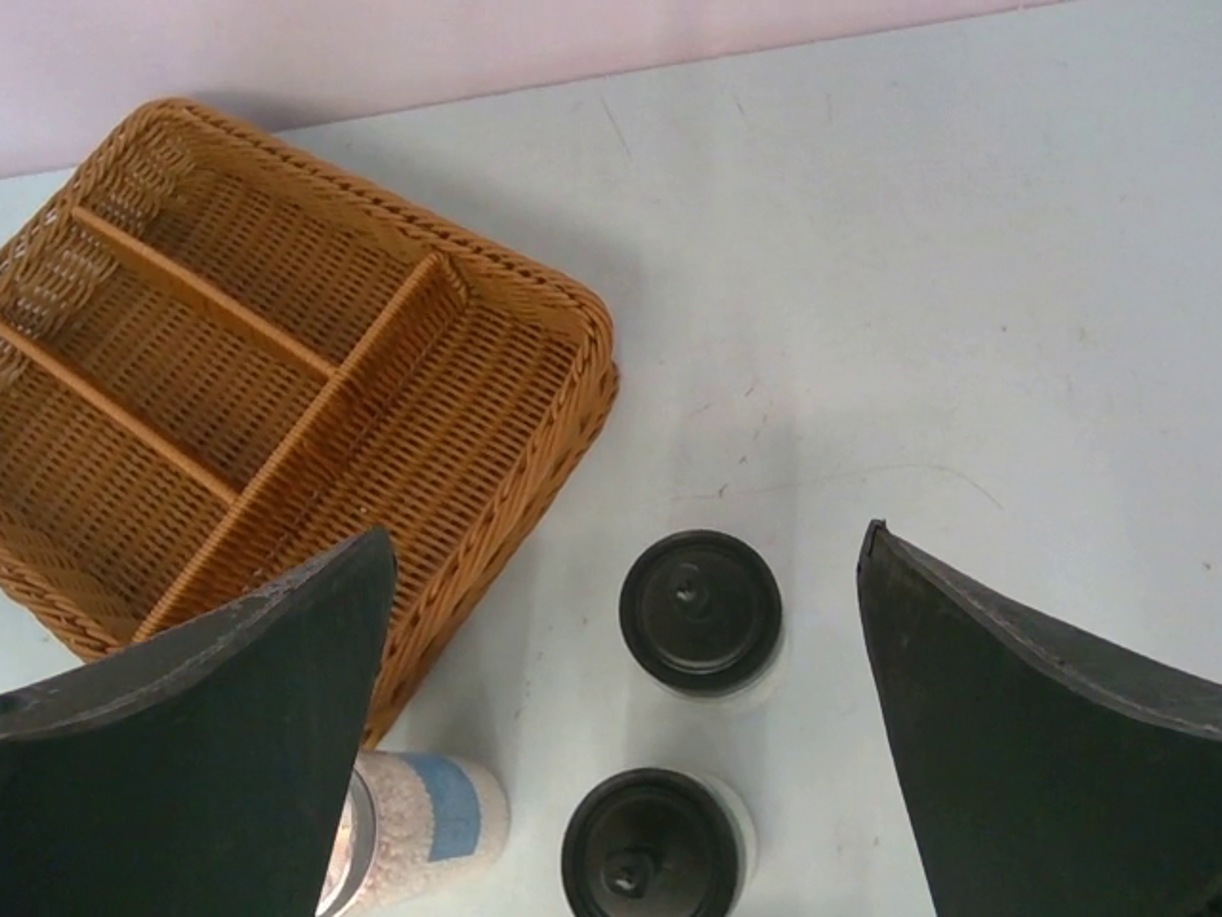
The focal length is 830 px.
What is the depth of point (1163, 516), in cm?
39.4
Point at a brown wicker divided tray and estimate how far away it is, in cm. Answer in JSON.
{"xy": [245, 367], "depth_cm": 51.9}
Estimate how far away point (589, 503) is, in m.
0.45
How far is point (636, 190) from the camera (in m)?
0.52
